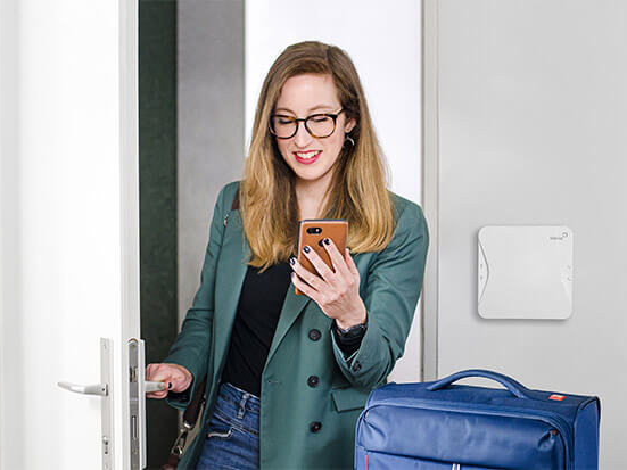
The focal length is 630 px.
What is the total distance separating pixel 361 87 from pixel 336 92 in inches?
2.5

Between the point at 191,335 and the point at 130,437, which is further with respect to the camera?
the point at 191,335

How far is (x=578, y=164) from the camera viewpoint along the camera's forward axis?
1.45 m

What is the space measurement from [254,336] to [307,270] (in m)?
0.21

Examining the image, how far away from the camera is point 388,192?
142cm

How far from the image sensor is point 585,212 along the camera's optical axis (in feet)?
4.74

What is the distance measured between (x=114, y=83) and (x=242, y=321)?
60 centimetres

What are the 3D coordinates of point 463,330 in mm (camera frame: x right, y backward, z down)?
(354, -1479, 225)

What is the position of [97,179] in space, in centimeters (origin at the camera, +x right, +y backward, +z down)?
(-38, -111, -10)

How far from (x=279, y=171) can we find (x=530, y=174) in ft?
1.92

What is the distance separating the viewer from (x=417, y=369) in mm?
1447

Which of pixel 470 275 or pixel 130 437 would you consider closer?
pixel 130 437

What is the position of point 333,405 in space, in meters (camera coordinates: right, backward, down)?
(0.04, -1.34, 0.37)

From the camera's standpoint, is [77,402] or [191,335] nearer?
[77,402]

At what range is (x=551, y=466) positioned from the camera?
1.00 metres

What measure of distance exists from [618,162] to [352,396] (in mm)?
810

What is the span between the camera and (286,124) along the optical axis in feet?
4.65

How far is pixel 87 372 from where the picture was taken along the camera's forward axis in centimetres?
116

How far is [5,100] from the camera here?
4.38 ft

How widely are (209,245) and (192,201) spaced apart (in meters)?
0.12

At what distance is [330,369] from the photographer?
4.39ft
